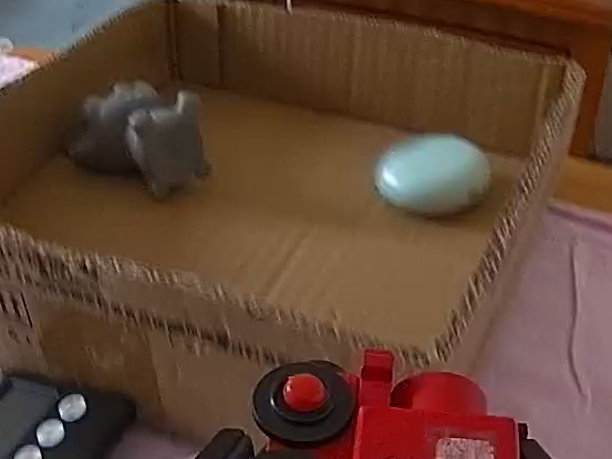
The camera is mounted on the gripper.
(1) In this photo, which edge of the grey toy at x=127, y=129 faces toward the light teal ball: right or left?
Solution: Right
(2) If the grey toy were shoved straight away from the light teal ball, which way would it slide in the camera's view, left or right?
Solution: Left
